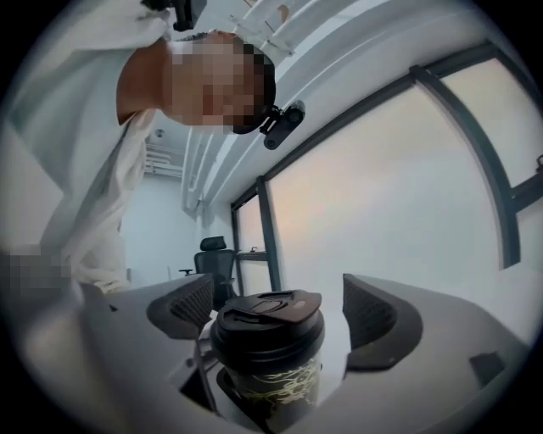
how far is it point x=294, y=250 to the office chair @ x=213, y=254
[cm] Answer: 101.4 cm
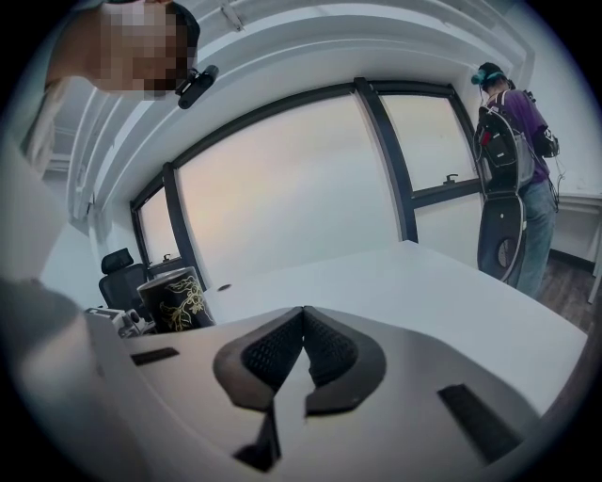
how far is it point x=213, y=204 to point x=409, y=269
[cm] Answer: 127.6 cm
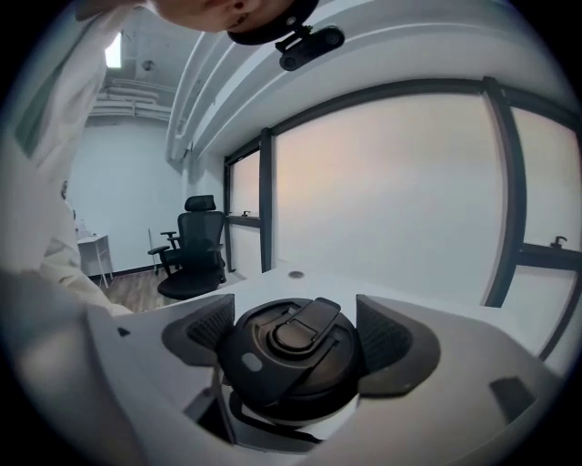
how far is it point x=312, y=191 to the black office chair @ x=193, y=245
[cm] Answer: 133.7 cm
